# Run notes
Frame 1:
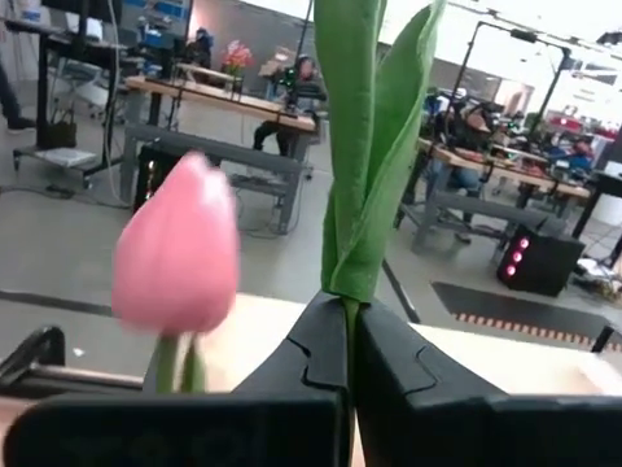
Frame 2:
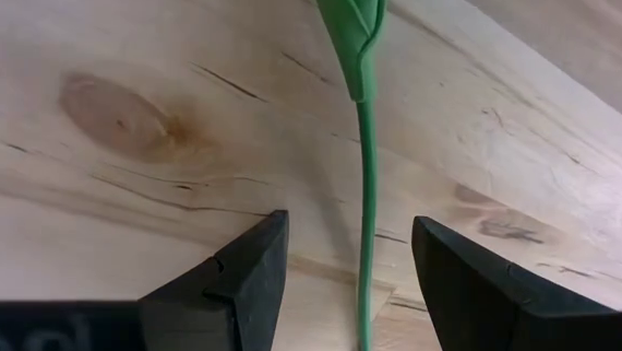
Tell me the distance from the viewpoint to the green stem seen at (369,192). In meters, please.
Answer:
0.10
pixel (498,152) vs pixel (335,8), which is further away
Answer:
pixel (498,152)
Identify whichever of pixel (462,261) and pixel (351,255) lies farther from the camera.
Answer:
pixel (351,255)
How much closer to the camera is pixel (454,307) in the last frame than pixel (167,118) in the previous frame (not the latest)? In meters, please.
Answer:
3.00
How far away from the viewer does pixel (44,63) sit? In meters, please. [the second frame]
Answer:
0.07
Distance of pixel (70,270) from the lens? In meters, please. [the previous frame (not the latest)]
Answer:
2.03
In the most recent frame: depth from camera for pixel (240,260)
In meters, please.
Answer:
0.07
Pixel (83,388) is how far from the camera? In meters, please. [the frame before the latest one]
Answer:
0.38
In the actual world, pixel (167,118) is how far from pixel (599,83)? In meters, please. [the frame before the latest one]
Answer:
3.96
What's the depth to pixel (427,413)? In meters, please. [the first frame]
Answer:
0.05
